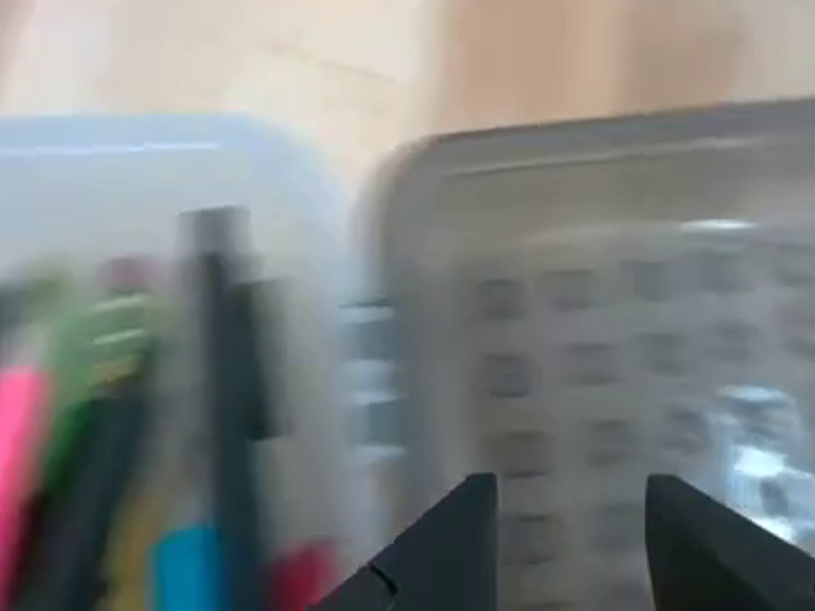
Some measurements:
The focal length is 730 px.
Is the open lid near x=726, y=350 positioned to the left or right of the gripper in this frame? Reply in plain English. The lateral correction needed for the open lid near x=726, y=350 is to the right.
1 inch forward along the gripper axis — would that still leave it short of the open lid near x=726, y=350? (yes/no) yes
